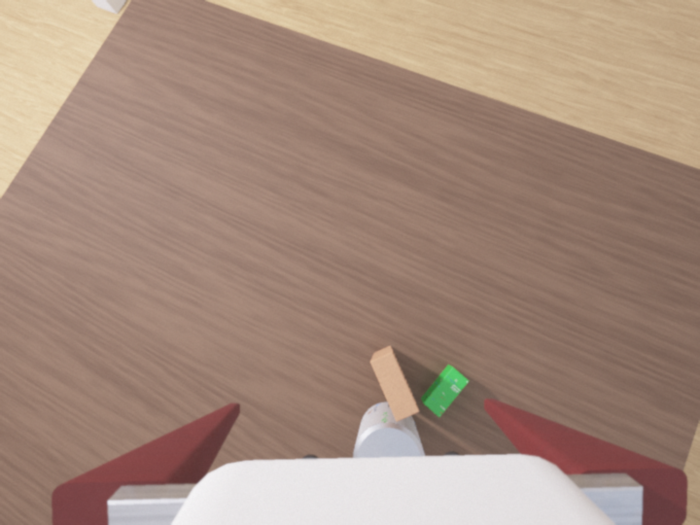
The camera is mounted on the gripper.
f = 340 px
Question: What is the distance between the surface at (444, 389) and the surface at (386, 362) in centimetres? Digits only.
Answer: 12.9

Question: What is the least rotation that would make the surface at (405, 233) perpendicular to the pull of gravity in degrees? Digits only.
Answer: 0

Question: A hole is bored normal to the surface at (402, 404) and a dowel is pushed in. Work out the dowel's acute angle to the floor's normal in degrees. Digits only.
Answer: 0

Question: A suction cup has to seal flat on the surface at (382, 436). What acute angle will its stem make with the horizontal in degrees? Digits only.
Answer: 90

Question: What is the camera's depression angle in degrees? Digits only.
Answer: 78

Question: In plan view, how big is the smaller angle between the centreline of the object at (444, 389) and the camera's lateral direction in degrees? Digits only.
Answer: 49

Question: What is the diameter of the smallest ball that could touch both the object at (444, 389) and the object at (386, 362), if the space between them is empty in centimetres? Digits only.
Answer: 1.8

